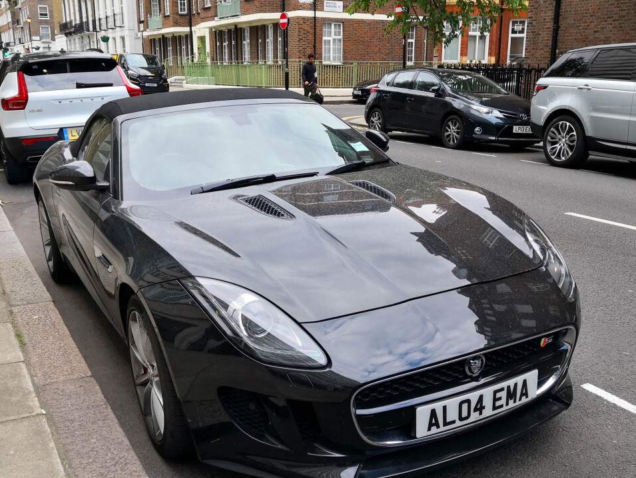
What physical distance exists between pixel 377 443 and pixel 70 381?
206 cm

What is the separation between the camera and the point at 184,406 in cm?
264

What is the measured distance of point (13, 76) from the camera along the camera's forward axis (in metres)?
9.81

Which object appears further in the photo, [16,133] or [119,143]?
[16,133]

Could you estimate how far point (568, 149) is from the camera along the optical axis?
1118cm

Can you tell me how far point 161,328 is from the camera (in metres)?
2.72

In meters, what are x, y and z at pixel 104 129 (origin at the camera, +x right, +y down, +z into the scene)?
(-1.29, -0.66, 4.28)

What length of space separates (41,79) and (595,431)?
882 cm

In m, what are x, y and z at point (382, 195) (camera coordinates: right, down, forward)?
(0.32, -0.22, 3.50)

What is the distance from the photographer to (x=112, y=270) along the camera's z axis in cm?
334

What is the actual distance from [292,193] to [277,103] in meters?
1.08

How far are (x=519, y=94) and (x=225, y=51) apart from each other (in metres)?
31.0

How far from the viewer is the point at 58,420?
3.32 m

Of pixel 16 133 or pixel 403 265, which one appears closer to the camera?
pixel 403 265

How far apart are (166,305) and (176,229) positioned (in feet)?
1.54

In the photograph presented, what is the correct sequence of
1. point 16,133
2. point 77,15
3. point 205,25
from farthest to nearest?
point 77,15 → point 205,25 → point 16,133

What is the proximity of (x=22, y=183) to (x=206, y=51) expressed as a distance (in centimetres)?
4081

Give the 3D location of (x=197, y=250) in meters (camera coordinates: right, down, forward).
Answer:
(-0.49, 0.05, 2.85)

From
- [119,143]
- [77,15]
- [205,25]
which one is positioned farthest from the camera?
[77,15]

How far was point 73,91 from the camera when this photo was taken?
31.7 ft

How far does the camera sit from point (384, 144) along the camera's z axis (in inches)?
189

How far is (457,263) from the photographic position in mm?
2796

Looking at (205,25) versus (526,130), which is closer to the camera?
(526,130)
